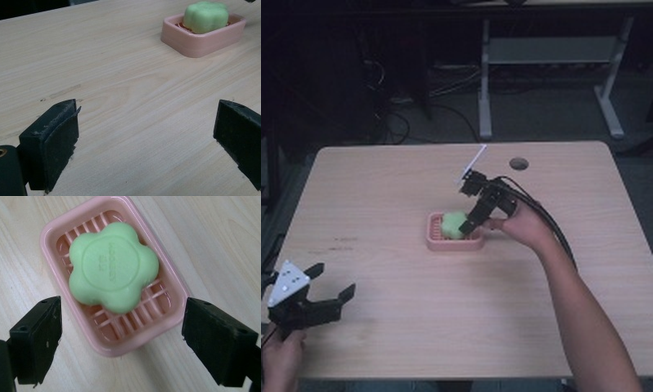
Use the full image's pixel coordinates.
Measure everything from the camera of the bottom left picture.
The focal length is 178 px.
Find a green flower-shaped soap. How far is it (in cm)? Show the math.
Position in the image: (113, 267)
Edges: (77, 236), (139, 299)
Size in pixels = √((139 − 77)² + (299 − 236)²) = 88 px
Real size ≈ 6.2 cm
Distance = focal length × real size / size in pixels = 178 × 6.2 / 88 = 12.5 cm
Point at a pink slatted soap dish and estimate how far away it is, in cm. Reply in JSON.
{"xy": [55, 234], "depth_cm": 15.0}
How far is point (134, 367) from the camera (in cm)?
15.9
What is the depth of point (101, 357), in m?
0.162
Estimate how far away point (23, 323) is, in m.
0.067
